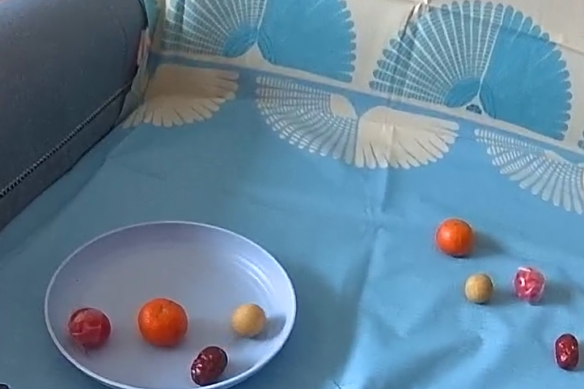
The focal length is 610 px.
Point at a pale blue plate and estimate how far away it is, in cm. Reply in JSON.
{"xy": [137, 252], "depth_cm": 53.9}
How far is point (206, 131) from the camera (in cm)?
74.7
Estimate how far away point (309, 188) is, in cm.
65.0
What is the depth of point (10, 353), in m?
0.447
